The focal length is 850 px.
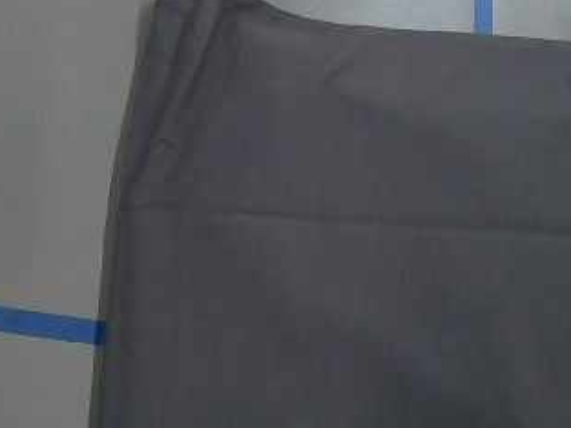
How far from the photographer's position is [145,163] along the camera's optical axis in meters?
0.369

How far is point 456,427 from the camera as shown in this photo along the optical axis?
37.7 cm

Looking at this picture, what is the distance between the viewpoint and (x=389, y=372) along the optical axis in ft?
1.232

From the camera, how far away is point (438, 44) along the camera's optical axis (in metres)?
0.428

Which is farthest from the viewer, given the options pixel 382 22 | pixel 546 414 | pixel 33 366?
pixel 382 22

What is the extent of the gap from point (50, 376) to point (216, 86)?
147mm

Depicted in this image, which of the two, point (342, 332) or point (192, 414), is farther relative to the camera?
point (342, 332)

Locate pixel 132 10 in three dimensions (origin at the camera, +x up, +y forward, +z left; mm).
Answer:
(96, 389, 72)

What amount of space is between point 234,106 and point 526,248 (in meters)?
0.151

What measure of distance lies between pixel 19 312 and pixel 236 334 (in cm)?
9.0

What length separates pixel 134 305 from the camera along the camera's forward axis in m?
0.354

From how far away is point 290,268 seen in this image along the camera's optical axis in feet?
1.232

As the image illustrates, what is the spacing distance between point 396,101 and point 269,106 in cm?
6.4

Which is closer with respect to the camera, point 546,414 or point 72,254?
point 72,254

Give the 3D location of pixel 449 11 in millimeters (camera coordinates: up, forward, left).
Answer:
(104, 436, -84)

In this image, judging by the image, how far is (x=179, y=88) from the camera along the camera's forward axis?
38.2cm

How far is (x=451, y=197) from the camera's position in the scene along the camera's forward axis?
1.330 ft

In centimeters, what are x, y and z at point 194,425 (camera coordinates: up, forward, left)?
(-8.5, 34.8, 3.7)

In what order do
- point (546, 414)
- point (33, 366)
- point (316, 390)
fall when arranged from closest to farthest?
point (33, 366)
point (316, 390)
point (546, 414)

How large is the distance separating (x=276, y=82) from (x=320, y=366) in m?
0.131

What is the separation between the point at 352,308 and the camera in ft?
1.241

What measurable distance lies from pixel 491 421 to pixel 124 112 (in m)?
0.209
